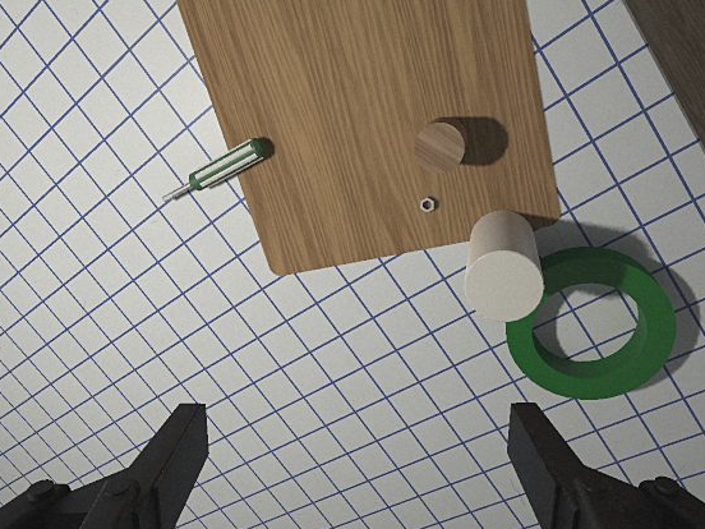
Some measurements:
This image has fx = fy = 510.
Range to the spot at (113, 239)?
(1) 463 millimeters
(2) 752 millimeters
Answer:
1
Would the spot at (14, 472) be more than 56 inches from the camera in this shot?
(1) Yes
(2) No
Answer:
2
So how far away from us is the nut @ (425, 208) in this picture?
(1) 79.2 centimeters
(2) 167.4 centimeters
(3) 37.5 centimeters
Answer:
3
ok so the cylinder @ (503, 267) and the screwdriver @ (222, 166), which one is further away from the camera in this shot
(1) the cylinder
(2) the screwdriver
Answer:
2
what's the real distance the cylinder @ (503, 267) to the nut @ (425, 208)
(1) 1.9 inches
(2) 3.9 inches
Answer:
2
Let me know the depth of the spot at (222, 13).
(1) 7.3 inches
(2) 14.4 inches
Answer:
2
